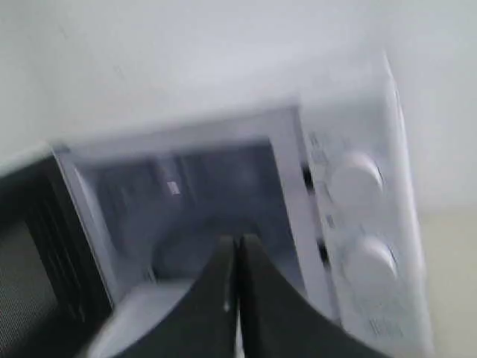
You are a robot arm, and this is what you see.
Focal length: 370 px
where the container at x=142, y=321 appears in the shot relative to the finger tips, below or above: Below
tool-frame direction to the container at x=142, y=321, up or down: Down
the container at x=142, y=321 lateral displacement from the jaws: Left by 0.112 meters
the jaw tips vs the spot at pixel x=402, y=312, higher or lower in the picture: Higher
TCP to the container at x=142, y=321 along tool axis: 0.256 meters
